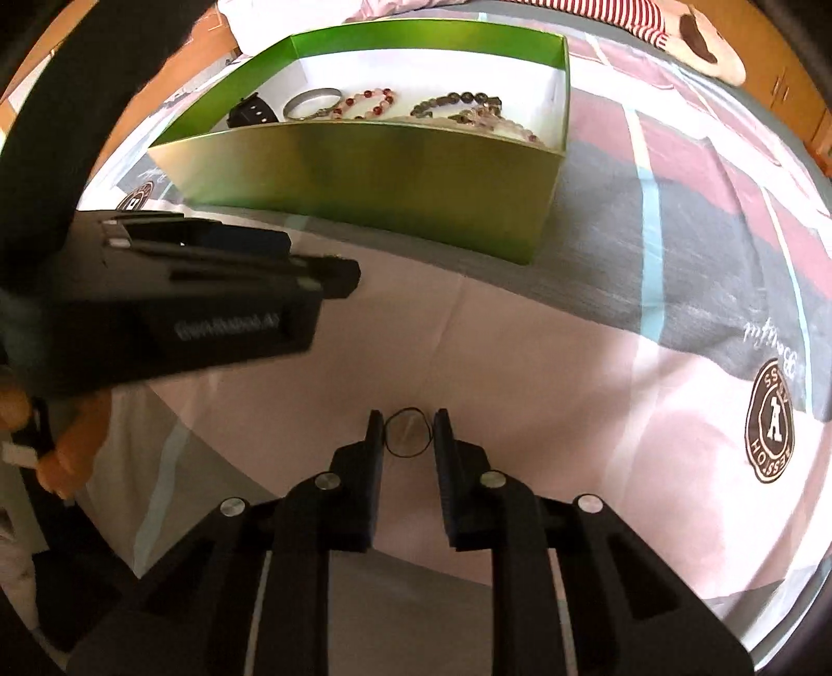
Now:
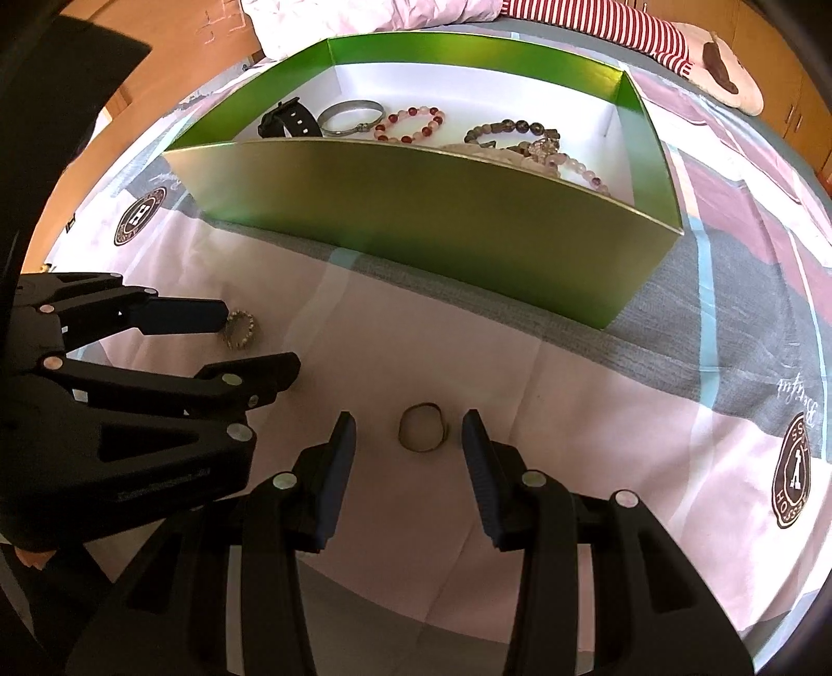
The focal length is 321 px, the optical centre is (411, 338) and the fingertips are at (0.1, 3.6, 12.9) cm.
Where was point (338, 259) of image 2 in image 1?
[293, 223]
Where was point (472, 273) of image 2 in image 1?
[403, 223]
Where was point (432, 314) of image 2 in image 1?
[369, 262]
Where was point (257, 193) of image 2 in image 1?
[229, 177]
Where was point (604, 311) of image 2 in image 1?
[524, 245]
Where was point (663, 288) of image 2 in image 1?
[598, 229]
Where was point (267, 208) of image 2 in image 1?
[238, 189]
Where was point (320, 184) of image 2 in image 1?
[280, 162]
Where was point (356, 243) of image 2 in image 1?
[310, 209]
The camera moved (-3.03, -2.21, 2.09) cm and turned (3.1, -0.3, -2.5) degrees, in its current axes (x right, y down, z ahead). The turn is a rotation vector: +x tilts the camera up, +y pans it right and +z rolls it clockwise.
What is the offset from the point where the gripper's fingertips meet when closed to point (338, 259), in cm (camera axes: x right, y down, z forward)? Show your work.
Same point in image 1: (293, 223)
Lens distortion: too large to triangulate
Depth by eye: about 16.8 cm
Right of the camera: about -3.9 cm
Down from the camera: about -4.3 cm
From the fingertips = (right, down, depth) - fingertips = (-3.9, -4.3, 16.8) - (0.1, 3.6, 12.9) = (-4.0, -7.9, 3.9) cm
Between the fingers? no
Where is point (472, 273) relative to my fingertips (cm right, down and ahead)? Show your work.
Same point in image 1: (403, 223)
Lens distortion: small
Corrected for the turn = (403, 223) rotated by (-3.1, 0.3, 2.5) degrees = (409, 242)
Parallax in x = 409 - 472 = -63 px
Pixels from centre = 409 - 411 = -2 px
Depth = (focal length * move right - pixels from centre * move ahead) / parallax = (321 * (-3.03) - (-2) * 2.09) / (-63) = (-972.63 - (-4.18)) / (-63) = -968.45 / (-63) = 15.4 cm
Right of the camera = (x - centre x) * depth / focal length = (472 - 411) * 15.4 / 321 = 2.9 cm
Down from the camera = (y - centre y) * depth / focal length = (273 - 338) * 15.4 / 321 = -3.1 cm
From the fingertips = (right, down, depth) - fingertips = (2.9, -3.1, 15.4) - (0.1, 3.6, 12.9) = (2.8, -6.7, 2.5) cm
Between the fingers? no
